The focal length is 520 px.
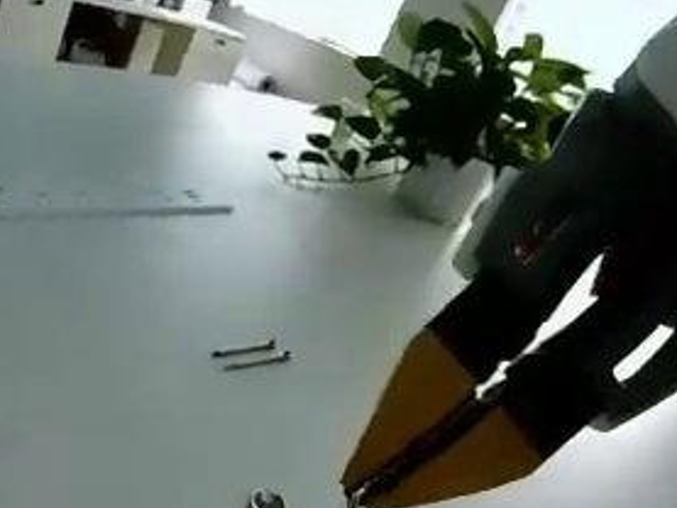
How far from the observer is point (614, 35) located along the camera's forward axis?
217.4cm

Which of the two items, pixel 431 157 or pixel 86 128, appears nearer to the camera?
pixel 86 128

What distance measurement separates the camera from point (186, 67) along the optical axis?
322.0 centimetres

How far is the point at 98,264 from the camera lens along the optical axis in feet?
1.173

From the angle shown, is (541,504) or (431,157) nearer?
(541,504)

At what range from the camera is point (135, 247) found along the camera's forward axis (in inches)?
15.82

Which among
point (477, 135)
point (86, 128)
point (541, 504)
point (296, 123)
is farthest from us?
point (296, 123)

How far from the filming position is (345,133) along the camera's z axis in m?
0.805

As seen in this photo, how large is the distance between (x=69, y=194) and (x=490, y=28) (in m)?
0.676

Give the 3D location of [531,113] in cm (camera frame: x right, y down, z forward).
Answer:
(30.4, -22.7, 76.1)

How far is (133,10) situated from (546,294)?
139.63 inches

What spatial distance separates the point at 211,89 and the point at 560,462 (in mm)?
1024

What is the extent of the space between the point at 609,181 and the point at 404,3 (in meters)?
3.218

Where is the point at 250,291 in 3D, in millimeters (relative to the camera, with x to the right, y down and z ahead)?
(-72, 31, 419)

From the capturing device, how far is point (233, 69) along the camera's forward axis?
11.403 ft

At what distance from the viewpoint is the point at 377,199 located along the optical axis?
2.756 ft

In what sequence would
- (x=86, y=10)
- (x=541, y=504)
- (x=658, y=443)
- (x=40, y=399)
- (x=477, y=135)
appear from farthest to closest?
1. (x=86, y=10)
2. (x=477, y=135)
3. (x=658, y=443)
4. (x=541, y=504)
5. (x=40, y=399)

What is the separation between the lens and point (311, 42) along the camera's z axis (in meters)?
3.567

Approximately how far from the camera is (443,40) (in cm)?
77.3

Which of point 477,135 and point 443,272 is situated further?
point 477,135

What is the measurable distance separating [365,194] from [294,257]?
343mm

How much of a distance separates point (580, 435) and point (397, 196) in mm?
541

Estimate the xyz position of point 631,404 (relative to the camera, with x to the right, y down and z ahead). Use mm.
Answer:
(79, 39, 119)
